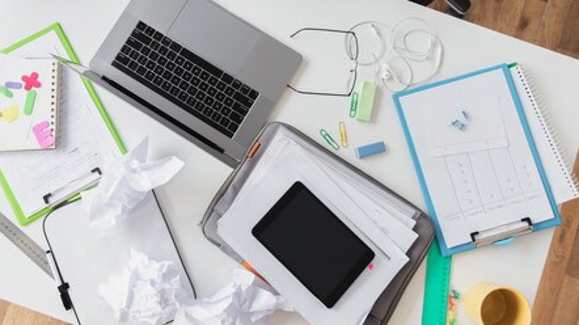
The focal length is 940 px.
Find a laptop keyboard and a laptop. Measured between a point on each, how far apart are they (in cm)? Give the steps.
Laptop keyboard: at (185, 79), depth ≈ 186.4 cm
Laptop: at (194, 67), depth ≈ 186.2 cm
Offset across the image ≈ 3.0 cm
Depth offset = 186.4 - 186.2 = 0.2 cm
Distance = √(offset across the image² + depth offset²) = √(3.0² + 0.2²) = 3.0 cm
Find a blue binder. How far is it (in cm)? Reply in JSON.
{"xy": [418, 164], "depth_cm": 184.0}
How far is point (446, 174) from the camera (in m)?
1.833
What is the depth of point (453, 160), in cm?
183.5
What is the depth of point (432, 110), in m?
1.852
